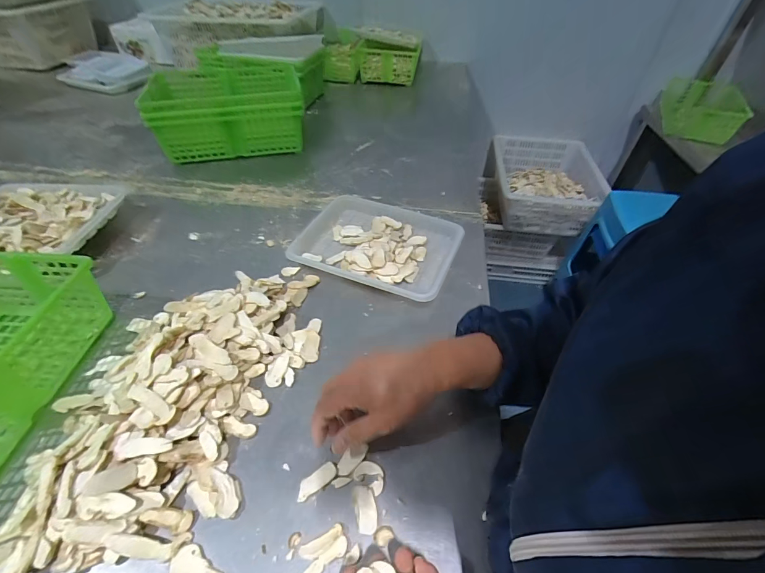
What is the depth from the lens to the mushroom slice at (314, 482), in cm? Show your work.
Opposite edges: (296, 498), (336, 468)
Real span across the view ~ 5.2 cm
Span in the image = sqrt((336 - 296)**2 + (498 - 468)**2) = 50 px
Focal length ~ 350 px
Depth = focal length * real span / span in the image = 350 * 5.2 / 50 = 36.4 cm
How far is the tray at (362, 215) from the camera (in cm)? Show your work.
Opposite edges: (308, 224), (449, 268)
Real span across the view ~ 26.4 cm
Span in the image = sqrt((449 - 308)**2 + (268 - 224)**2) = 148 px
Depth = focal length * real span / span in the image = 350 * 26.4 / 148 = 62.4 cm
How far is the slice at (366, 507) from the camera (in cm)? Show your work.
Opposite edges: (362, 485), (369, 535)
Real span across the view ~ 5.1 cm
Span in the image = sqrt((369 - 362)**2 + (535 - 485)**2) = 50 px
Depth = focal length * real span / span in the image = 350 * 5.1 / 50 = 35.7 cm
